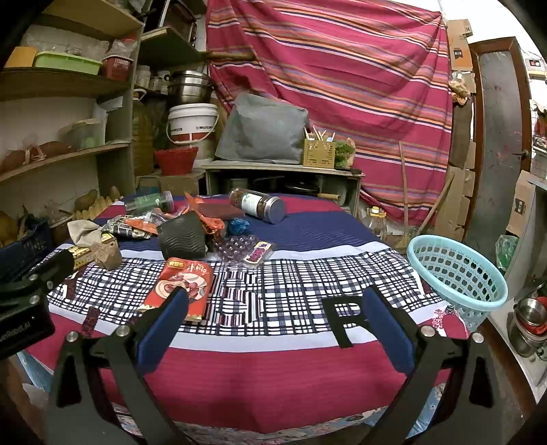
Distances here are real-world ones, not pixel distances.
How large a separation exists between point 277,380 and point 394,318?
12.4 centimetres

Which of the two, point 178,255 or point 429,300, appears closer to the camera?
point 429,300

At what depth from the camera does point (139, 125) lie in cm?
84.0

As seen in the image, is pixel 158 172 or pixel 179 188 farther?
pixel 158 172

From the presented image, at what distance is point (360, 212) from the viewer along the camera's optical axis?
4.332 ft

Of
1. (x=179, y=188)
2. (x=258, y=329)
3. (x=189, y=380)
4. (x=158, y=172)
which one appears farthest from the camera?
(x=158, y=172)

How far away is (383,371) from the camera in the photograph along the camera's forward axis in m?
0.139

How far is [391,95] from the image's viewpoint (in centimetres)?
110.8

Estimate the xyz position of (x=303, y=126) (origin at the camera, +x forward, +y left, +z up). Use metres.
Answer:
(0.944, -0.141, 0.477)

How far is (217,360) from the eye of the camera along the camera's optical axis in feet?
0.512

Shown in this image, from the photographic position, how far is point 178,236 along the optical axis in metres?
0.297

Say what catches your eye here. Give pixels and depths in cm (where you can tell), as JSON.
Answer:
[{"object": "red snack packet", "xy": [185, 284]}, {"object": "light blue basket", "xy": [458, 270]}, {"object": "crumpled brown paper", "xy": [106, 253], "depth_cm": 24.8}, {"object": "clear blister tray", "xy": [239, 248]}]

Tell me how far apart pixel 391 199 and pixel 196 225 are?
4.824 feet

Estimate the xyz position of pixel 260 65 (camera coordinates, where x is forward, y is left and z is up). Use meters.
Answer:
(1.055, 0.087, 1.008)

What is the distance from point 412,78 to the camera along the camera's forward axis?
3.376 ft

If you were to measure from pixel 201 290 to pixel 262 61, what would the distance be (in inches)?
54.01

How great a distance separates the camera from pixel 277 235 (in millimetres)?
412

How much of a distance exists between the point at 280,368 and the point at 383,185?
149.9cm
